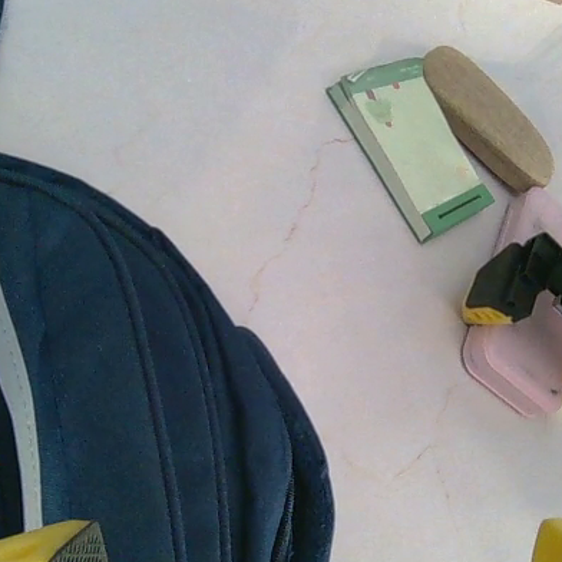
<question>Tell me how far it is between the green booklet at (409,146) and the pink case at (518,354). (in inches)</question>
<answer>7.3</answer>
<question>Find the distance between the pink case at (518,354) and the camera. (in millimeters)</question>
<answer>428</answer>
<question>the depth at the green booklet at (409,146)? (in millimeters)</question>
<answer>451</answer>
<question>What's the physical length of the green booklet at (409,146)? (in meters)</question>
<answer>0.142</answer>
